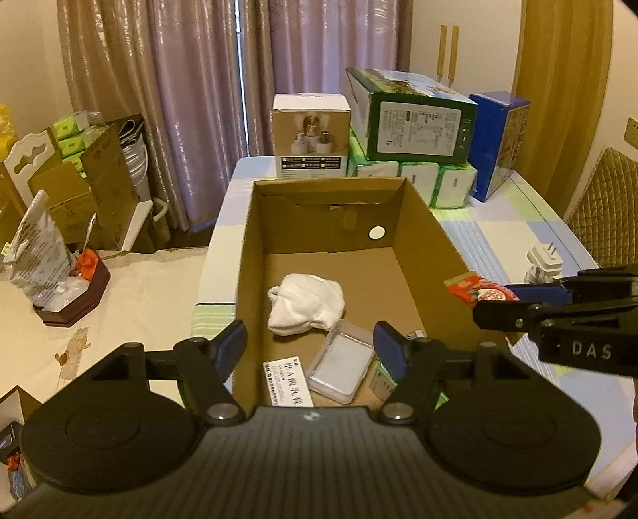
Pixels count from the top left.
Prompt: I wonder if the white cloth at pixel (307, 304) is further away from the camera than the point at (480, 171). Reply YES or NO.
Response: NO

Prompt: The point at (170, 328) is less than 30 cm from camera, true? Reply YES or NO.
Response: NO

Prompt: how far away is the point at (188, 456) from the camera in this shot
Report lengths in centimeters.
Response: about 4.4 cm

Prompt: Tell me the distance from the camera to the point at (100, 103). Report lengths in centimeters.
Response: about 121.2 cm

Prompt: Does the point at (551, 357) appear deeper in the image than the point at (212, 129)? Reply YES or NO.
Response: NO

